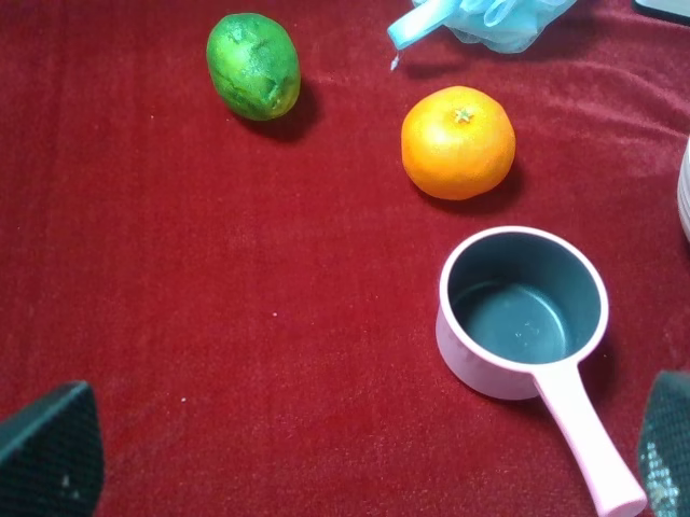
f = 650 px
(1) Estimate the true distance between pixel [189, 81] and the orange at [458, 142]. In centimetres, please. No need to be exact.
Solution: Just about 22 cm.
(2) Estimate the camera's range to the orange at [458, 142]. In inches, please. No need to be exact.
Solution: The camera is 16 in from the orange at [458, 142].
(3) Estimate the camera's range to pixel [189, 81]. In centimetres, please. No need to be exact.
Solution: Roughly 50 cm from the viewpoint.
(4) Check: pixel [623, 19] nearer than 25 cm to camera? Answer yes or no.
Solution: no
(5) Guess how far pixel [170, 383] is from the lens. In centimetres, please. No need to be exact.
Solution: The depth is 38 cm.
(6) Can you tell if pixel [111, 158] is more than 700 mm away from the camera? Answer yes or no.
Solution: no
